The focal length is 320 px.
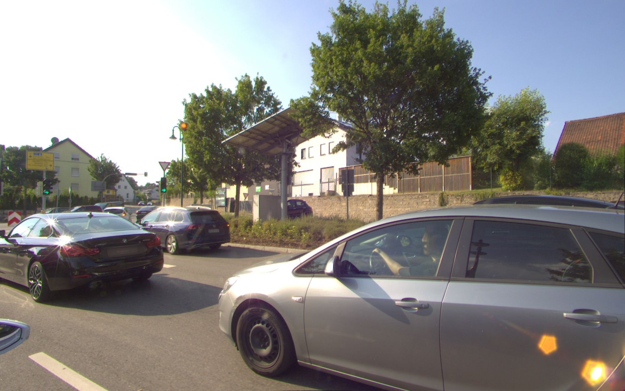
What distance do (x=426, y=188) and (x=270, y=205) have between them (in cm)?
1586

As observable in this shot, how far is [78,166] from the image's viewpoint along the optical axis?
5957 centimetres

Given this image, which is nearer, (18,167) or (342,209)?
(342,209)

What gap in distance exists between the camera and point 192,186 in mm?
29173

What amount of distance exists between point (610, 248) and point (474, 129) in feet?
26.9

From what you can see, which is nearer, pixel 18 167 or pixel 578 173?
pixel 578 173

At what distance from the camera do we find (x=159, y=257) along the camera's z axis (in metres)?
5.77

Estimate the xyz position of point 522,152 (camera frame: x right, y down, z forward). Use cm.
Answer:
(1317, -298, 2003)

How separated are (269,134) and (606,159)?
18.2m

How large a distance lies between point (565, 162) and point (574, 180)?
3.62 ft

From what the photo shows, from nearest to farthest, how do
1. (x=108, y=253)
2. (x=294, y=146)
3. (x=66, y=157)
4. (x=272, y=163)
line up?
(x=108, y=253) → (x=294, y=146) → (x=272, y=163) → (x=66, y=157)

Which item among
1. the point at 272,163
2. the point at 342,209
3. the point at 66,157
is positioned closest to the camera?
the point at 272,163

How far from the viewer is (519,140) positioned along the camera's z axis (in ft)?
60.8

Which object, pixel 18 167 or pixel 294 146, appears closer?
pixel 294 146

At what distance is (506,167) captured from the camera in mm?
21240

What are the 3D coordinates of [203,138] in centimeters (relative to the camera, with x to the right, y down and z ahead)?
(-530, -294, 1555)

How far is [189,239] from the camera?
31.5ft

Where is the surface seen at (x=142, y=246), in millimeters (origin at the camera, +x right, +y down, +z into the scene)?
(-2961, 748, 5559)

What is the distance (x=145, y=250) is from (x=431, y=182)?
24.1m

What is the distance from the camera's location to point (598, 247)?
5.89 ft

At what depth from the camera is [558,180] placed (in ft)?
63.0

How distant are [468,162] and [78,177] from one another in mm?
65786

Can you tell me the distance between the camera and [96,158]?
5317 centimetres
